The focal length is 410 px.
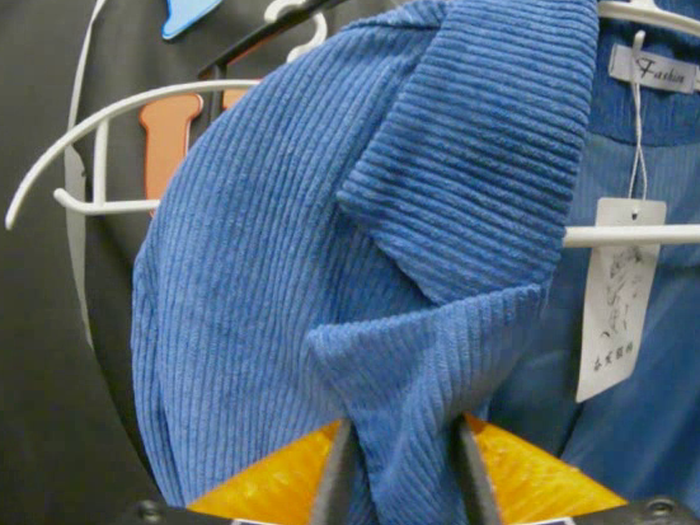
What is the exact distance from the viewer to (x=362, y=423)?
0.12m

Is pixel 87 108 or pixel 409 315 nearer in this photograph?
pixel 409 315

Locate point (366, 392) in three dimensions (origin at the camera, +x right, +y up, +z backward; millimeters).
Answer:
(4, -43, -113)

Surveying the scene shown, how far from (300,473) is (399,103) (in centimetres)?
11.4

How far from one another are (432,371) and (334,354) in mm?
28

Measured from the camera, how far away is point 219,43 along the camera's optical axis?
586 mm

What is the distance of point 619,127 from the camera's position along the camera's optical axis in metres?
0.11

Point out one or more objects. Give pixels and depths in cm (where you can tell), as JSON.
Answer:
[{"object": "white swing tag", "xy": [616, 301]}, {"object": "blue ribbed jacket", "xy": [309, 225], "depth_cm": 11.7}, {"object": "neck label", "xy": [658, 73], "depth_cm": 10.0}]

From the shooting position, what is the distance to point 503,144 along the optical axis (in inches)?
3.52

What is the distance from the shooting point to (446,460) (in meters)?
0.10

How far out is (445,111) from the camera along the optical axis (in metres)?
0.10

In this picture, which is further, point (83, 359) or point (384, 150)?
point (83, 359)

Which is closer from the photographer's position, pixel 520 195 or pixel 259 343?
pixel 520 195

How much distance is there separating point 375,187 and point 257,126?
0.04 m

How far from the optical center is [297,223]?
11.8cm

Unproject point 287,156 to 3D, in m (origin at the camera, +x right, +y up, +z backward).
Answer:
(-0.019, 0.035, -0.116)

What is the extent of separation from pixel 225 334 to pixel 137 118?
0.72m

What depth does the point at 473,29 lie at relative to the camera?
91mm
